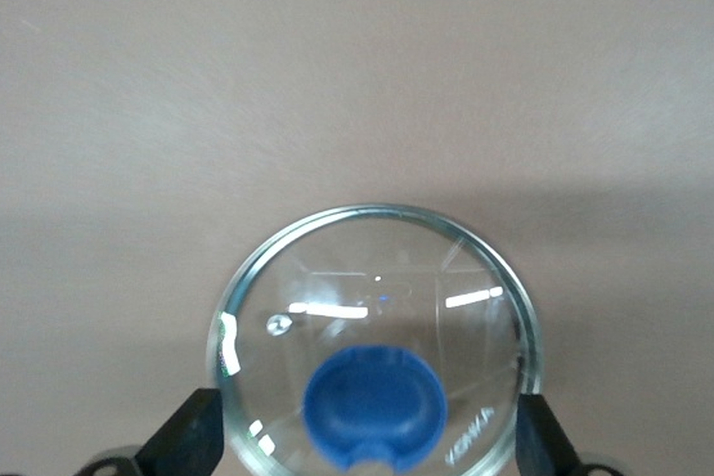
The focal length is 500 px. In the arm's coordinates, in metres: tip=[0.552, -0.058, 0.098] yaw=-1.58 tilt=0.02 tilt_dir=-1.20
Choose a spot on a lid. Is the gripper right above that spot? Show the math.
Lid: at (376, 336)
Spot straight below the gripper: (374, 374)
Offset right in the image ≈ -0.001 m
Offset up in the image ≈ 0.000 m
Image right, in the arm's axes = (cos(yaw), sin(yaw)) = (cos(-1.58), sin(-1.58)) = (-0.009, -1.000)
Image up, in the arm's axes = (-sin(yaw), cos(yaw)) = (1.000, -0.009)
Move = offset right · image right + offset up · image up = -0.001 · (-0.009, -1.000) + 0.000 · (1.000, -0.009) = (0.000, 0.001) m
New position = tip + move = (0.552, -0.058) + (0.000, 0.001) = (0.552, -0.057) m
Distance to move = √(0.000² + 0.001²) = 0.001 m
Lined up (within 0.02 m)? 0.001 < 0.02, so yes
